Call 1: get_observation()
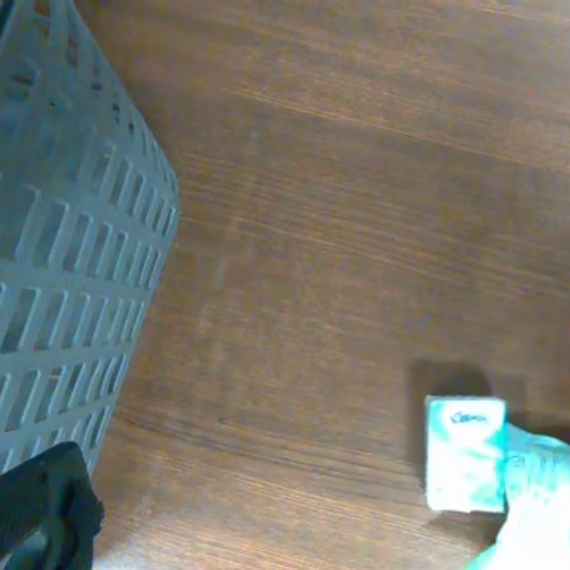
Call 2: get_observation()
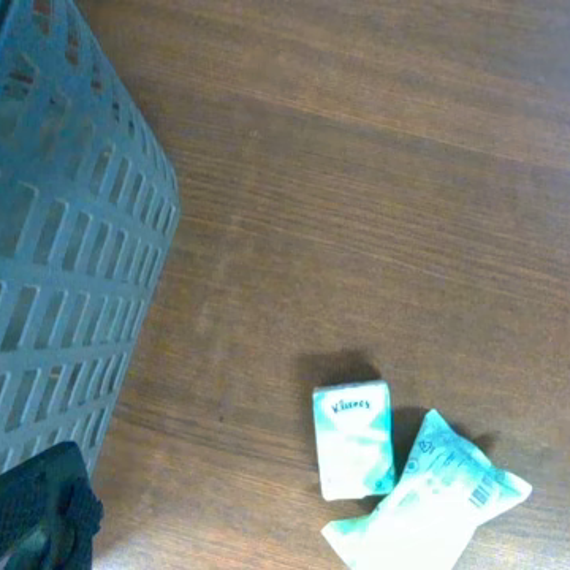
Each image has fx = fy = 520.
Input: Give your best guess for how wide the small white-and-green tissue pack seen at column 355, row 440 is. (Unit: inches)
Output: 2.1
